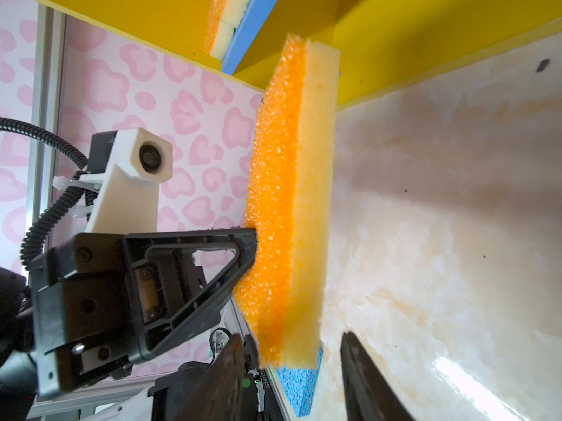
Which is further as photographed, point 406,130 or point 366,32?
point 366,32

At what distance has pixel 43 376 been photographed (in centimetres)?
10.8

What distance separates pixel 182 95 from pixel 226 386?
0.574 meters

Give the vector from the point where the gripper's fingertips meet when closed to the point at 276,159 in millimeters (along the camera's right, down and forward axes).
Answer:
(-5, -72, 12)

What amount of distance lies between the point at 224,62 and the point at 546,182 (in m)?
0.276

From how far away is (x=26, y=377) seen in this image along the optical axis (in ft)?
0.502

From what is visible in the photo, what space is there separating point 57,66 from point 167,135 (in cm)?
18.8

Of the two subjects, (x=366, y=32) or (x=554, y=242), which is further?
(x=366, y=32)

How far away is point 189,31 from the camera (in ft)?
0.816

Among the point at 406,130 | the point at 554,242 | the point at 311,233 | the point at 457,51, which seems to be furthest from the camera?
the point at 406,130

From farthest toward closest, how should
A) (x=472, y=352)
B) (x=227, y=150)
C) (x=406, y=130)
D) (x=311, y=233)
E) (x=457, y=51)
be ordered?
(x=227, y=150) > (x=406, y=130) > (x=457, y=51) > (x=472, y=352) > (x=311, y=233)

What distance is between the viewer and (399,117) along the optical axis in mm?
211

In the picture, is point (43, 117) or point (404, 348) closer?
point (404, 348)

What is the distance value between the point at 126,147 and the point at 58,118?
1.418 feet

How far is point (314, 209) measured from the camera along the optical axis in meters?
0.094

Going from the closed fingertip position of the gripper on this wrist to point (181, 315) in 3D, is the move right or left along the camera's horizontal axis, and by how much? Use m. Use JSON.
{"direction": "left", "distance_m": 0.057}

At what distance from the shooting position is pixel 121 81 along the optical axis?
484 mm

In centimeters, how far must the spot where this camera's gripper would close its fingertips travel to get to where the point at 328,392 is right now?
20.6

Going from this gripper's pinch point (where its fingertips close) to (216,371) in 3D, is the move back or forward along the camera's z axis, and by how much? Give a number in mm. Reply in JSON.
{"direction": "back", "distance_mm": 21}

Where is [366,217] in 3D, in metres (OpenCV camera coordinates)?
(0.085, 0.007, 0.231)

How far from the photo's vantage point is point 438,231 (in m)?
0.167

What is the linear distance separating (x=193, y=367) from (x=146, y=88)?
1.637ft

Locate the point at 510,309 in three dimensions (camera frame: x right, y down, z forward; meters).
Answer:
(0.128, 0.052, 0.125)

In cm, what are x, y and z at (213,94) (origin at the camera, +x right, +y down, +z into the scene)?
(-15.3, -24.8, 54.9)

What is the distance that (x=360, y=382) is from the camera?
0.068 metres

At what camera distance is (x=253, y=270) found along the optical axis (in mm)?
124

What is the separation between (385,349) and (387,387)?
15.2cm
